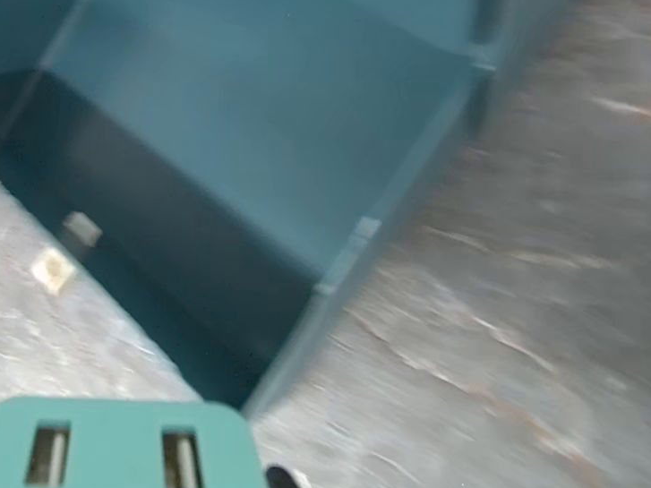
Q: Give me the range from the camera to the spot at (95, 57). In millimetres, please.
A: 268 mm
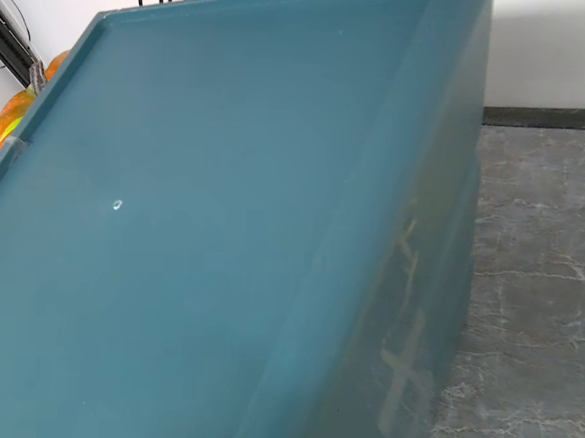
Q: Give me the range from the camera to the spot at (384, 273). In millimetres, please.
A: 116 mm
